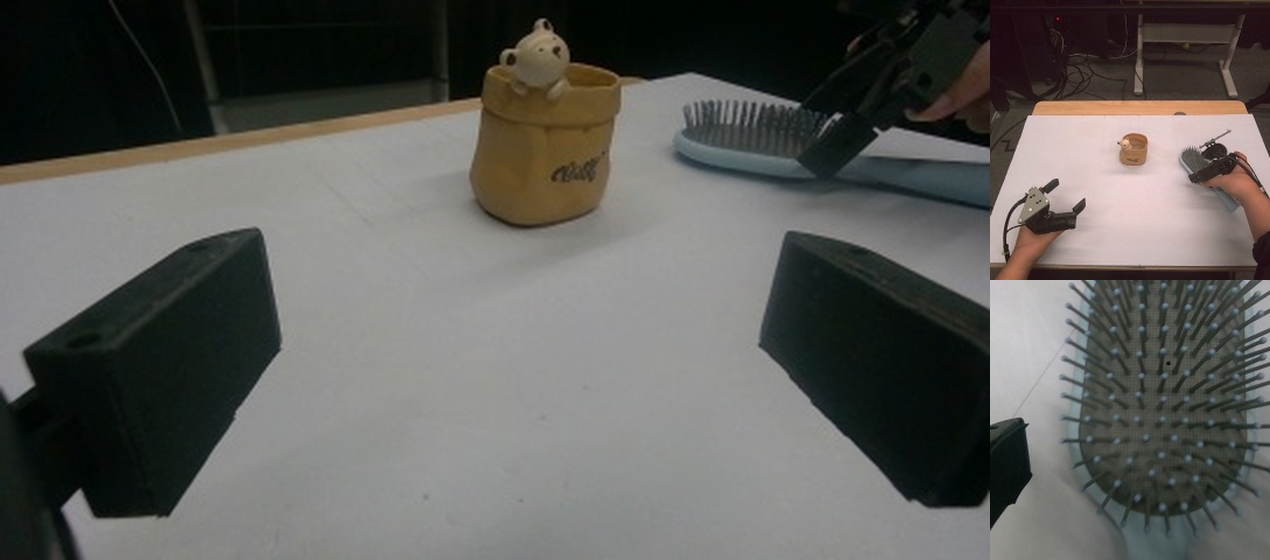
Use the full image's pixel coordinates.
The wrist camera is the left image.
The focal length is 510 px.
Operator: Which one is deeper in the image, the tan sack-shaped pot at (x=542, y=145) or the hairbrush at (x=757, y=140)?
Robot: the hairbrush
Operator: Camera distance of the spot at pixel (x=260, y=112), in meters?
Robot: about 1.571 m
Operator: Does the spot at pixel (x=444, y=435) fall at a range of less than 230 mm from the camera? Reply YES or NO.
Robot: YES
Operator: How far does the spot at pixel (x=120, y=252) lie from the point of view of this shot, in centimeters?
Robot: about 25.3 cm
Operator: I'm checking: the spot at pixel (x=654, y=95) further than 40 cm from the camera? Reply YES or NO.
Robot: YES
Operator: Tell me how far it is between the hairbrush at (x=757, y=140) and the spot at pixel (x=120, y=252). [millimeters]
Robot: about 427 mm
